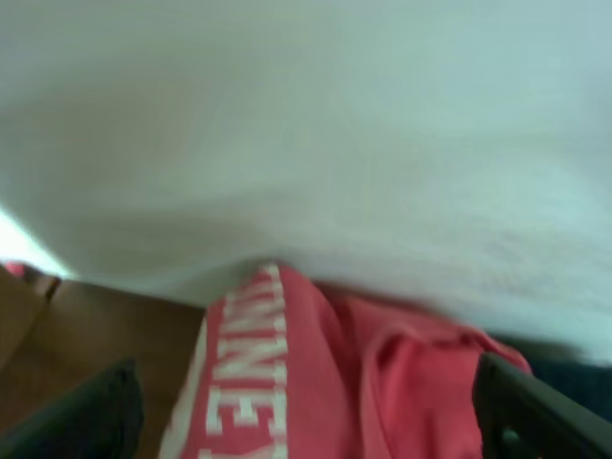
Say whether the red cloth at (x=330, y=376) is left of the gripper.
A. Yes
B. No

B

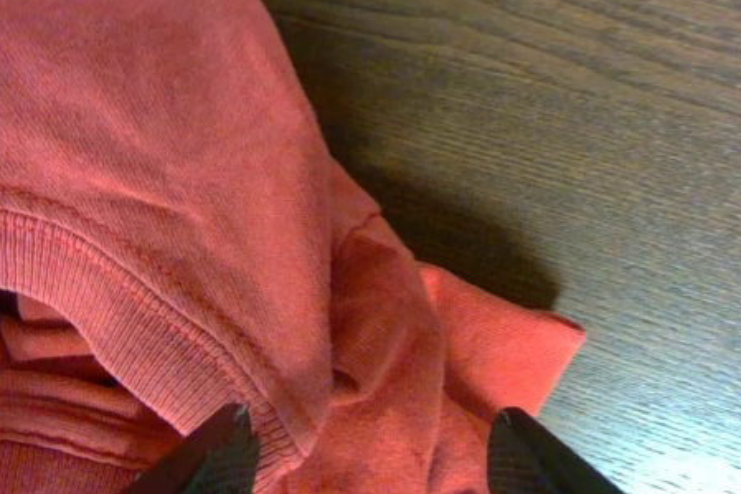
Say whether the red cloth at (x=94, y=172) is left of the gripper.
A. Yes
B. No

A

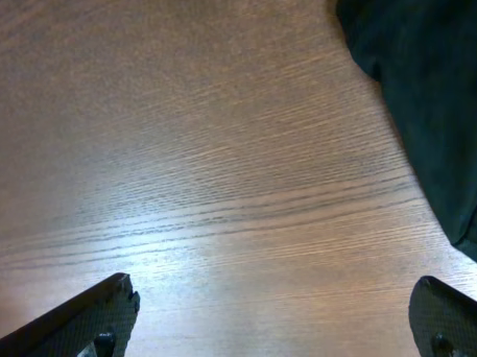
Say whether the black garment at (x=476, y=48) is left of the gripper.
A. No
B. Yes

A

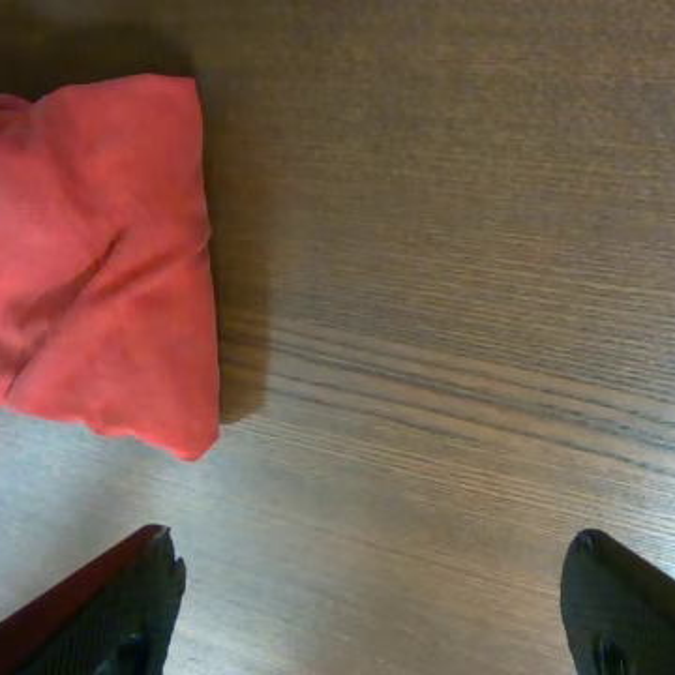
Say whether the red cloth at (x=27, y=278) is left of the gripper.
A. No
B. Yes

B

